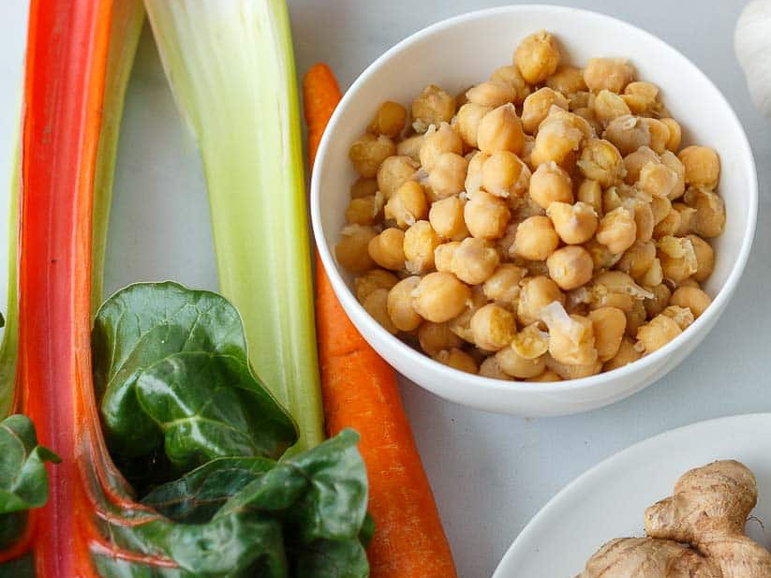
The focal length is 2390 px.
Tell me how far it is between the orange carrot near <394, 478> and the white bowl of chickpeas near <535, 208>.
0.081 m.

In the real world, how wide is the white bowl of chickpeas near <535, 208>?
0.119 m.

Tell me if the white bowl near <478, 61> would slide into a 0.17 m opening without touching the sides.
Yes.

